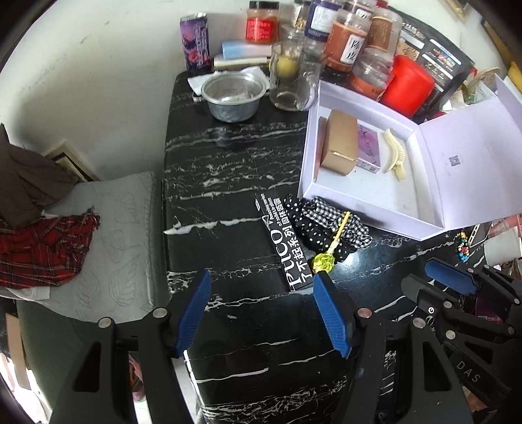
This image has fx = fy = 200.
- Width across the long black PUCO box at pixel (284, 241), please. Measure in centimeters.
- 2.6 cm
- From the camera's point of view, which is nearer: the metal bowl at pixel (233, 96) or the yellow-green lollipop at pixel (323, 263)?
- the yellow-green lollipop
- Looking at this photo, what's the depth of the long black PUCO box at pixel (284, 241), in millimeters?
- 214 mm
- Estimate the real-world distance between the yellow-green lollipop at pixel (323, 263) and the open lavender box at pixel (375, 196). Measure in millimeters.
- 145 mm
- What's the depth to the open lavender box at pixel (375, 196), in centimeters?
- 26.3 cm
